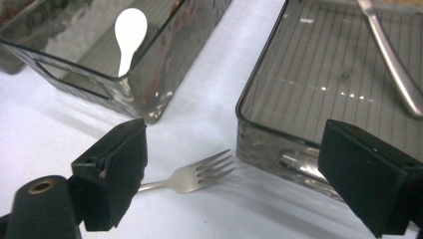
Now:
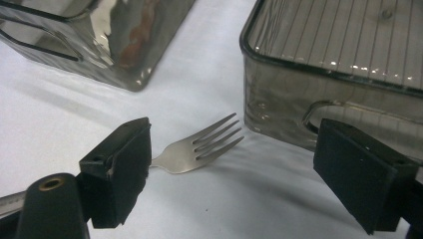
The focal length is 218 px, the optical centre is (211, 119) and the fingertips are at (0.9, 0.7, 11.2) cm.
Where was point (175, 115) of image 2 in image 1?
[182, 145]
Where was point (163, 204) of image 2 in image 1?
[171, 216]
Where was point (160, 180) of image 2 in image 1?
[169, 198]
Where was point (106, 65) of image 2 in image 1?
[131, 105]
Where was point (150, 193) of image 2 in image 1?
[161, 207]
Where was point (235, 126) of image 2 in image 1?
[229, 159]
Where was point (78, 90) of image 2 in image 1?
[101, 119]
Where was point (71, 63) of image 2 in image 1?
[100, 99]
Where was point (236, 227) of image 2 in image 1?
[228, 237]
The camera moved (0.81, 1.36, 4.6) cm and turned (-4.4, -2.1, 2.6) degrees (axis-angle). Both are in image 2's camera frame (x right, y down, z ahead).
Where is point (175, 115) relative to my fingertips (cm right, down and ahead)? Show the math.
Same point in image 1: (182, 145)
Lens distortion: small
Corrected for the turn = (182, 145) rotated by (4.4, 2.1, -2.6) degrees = (191, 129)
Parallax in x = 191 - 175 = 16 px
Pixels from centre = 191 - 211 = -20 px
Depth = (focal length * move right - pixels from centre * move ahead) / parallax = (218 * 0.81 - (-20) * 4.6) / 16 = (176.58 - (-92)) / 16 = 268.58 / 16 = 16.8 cm
Right of the camera = (x - centre x) * depth / focal length = (175 - 211) * 16.8 / 218 = -2.8 cm
Down from the camera = (y - centre y) * depth / focal length = (115 - 119) * 16.8 / 218 = -0.3 cm
Offset = (right, down, depth) - fingertips = (-2.8, -0.3, 16.8) - (0.9, 0.7, 11.2) = (-3.7, -1.0, 5.6) cm
Would closing now pinch that exact spot? no
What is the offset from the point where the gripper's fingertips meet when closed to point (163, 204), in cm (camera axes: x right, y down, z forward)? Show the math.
Same point in image 1: (171, 216)
Lens distortion: small
Corrected for the turn = (171, 216) rotated by (4.4, 2.1, -2.6) degrees = (184, 198)
Parallax in x = 184 - 163 = 21 px
Pixels from centre = 184 - 211 = -27 px
Depth = (focal length * move right - pixels from centre * move ahead) / parallax = (218 * 0.81 - (-27) * 4.6) / 21 = (176.58 - (-124.2)) / 21 = 300.78 / 21 = 14.3 cm
Right of the camera = (x - centre x) * depth / focal length = (163 - 211) * 14.3 / 218 = -3.1 cm
Down from the camera = (y - centre y) * depth / focal length = (204 - 119) * 14.3 / 218 = 5.6 cm
Offset = (right, down, depth) - fingertips = (-3.1, 5.6, 14.3) - (0.9, 0.7, 11.2) = (-4.0, 4.9, 3.1) cm
Would closing now pinch that exact spot? no
